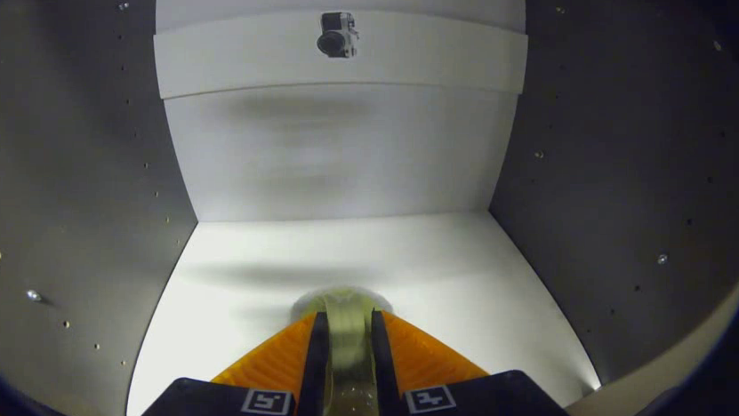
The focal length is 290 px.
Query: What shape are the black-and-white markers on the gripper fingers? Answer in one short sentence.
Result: The markers are roughly square.
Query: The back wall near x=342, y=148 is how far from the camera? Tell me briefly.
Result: Roughly 26.3 cm from the viewpoint.
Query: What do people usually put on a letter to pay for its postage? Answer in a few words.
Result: A postage stamp
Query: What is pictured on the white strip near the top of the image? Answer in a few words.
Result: A black and silver camera
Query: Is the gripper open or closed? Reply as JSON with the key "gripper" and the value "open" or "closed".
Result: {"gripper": "closed"}
